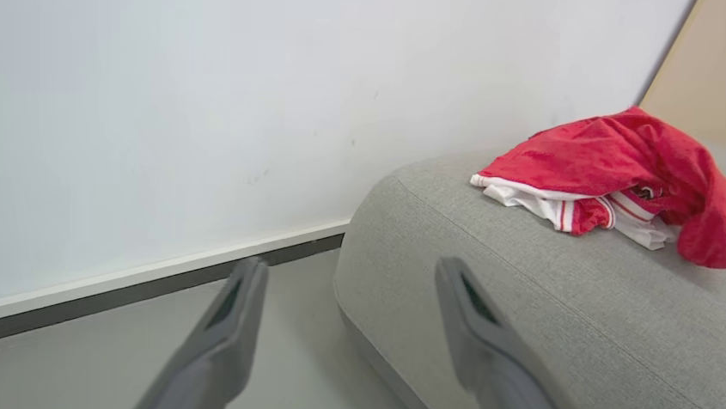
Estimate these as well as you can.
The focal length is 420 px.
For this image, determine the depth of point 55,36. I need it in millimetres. 451 millimetres
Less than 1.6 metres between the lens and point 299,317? yep
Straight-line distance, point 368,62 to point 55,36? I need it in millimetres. 456 millimetres
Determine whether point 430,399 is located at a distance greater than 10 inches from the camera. yep
